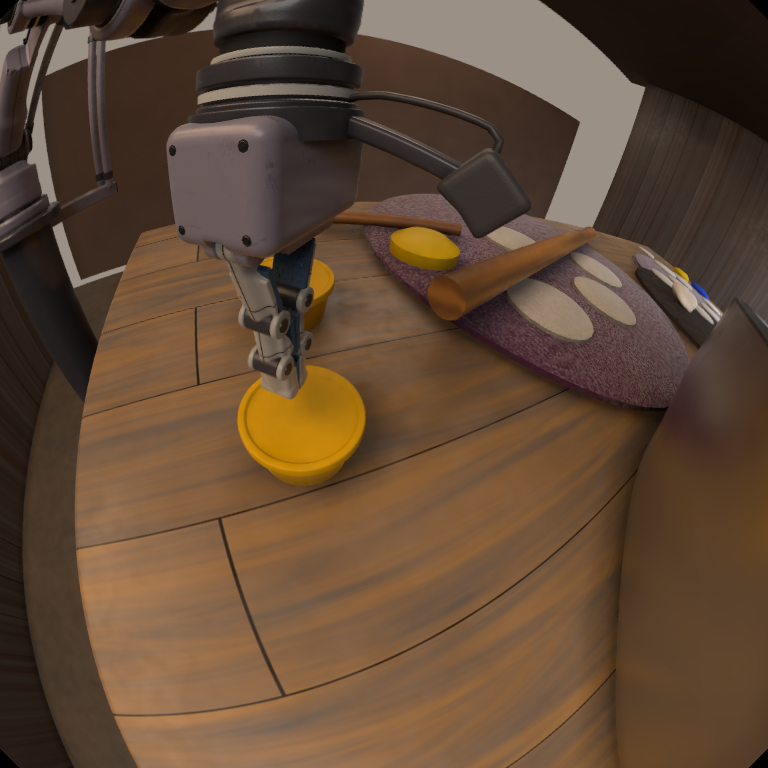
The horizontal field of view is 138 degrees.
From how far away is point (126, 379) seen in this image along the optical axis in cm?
26.7

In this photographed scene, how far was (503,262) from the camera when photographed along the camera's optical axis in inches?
15.56

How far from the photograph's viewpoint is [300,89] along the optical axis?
0.066 metres

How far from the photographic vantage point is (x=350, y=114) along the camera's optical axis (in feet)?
0.264

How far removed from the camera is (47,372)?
995 mm

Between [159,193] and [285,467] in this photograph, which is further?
[159,193]

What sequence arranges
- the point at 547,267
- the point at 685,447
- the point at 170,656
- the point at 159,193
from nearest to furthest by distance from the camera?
the point at 170,656 < the point at 685,447 < the point at 547,267 < the point at 159,193

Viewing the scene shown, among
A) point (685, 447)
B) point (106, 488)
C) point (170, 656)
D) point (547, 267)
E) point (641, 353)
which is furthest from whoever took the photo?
point (547, 267)

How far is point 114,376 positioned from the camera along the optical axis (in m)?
0.266

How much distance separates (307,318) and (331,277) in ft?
0.186

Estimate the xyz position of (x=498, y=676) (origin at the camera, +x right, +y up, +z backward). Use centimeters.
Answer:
(8.3, -21.1, -15.1)

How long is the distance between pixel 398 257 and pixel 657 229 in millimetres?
3261

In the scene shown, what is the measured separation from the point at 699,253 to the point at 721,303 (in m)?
0.488

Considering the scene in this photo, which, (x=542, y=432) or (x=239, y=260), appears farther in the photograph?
(x=542, y=432)

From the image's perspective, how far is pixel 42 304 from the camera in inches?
12.79

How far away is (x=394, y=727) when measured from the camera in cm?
12.2

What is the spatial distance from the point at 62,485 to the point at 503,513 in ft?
4.758

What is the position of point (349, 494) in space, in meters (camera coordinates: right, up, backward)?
(-0.027, -0.086, -0.239)

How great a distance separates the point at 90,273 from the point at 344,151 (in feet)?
8.973

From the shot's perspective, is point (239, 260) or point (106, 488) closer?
point (239, 260)

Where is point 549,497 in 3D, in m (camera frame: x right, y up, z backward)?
(0.155, -0.106, -0.259)

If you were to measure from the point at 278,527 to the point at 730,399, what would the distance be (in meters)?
0.347

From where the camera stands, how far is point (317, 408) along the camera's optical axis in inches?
9.04
